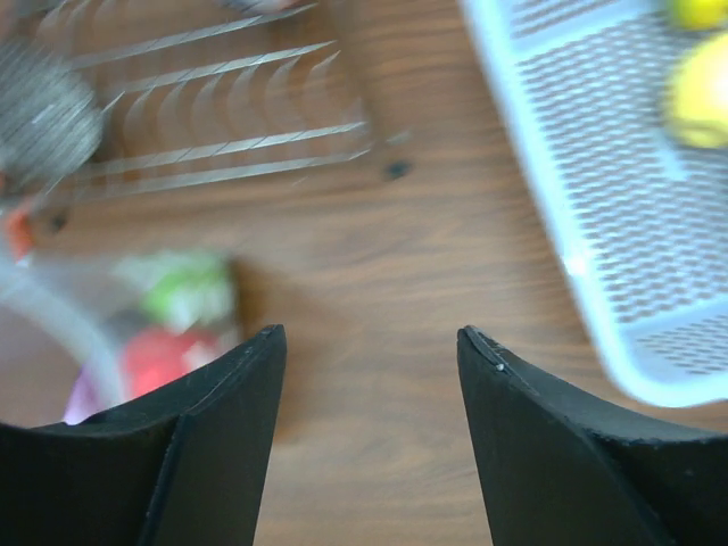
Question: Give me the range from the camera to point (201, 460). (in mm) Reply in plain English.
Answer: Along the camera's viewing axis, point (201, 460) is 79 mm out.

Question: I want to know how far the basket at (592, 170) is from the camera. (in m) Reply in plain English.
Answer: From the lens, the basket at (592, 170) is about 0.39 m away.

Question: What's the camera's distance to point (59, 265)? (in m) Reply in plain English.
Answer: Point (59, 265) is at a depth of 0.49 m.

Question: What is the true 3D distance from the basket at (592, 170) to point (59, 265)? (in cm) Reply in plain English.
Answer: distance from the basket at (592, 170) to point (59, 265) is roughly 56 cm

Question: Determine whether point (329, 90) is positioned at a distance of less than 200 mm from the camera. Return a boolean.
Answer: false

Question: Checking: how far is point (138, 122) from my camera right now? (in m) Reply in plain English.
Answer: The range from the camera to point (138, 122) is 0.48 m.

